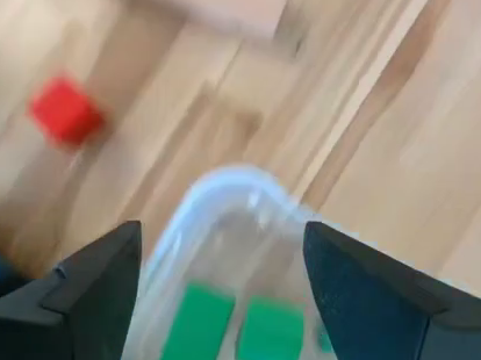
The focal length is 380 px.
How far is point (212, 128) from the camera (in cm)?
23.5
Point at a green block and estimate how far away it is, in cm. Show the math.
Position in the image: (206, 309)
Endpoints: (171, 329), (219, 347)
Span in pixels = √((219 − 171)² + (347 − 329)²) = 51 px
Actual span ≈ 2.8 cm
Distance from the camera = focal length × actual span / span in pixels = 380 × 2.8 / 51 = 20.9 cm
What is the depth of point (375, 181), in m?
0.223
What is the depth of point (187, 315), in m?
0.210
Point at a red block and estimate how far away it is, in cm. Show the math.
Position in the image: (69, 117)
Endpoints: (43, 91), (87, 135)
Span in pixels = √((87 − 43)² + (135 − 91)²) = 62 px
Actual span ≈ 3.6 cm
Distance from the camera = focal length × actual span / span in pixels = 380 × 3.6 / 62 = 22.1 cm
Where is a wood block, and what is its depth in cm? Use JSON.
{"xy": [236, 2], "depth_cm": 22.9}
